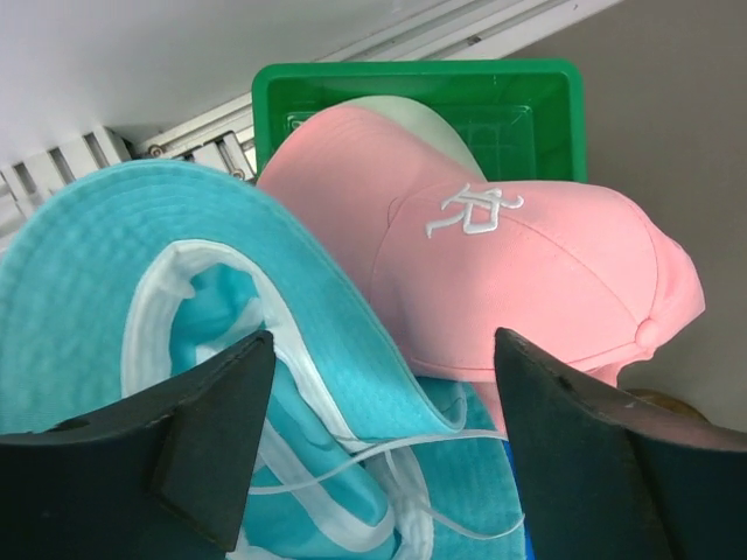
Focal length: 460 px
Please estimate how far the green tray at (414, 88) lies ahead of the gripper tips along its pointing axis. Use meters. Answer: 0.26 meters
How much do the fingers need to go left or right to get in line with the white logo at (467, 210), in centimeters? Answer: right by 4 centimeters
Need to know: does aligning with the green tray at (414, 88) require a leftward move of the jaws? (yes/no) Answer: no
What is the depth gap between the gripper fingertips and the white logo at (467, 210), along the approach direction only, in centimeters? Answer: 10 centimeters
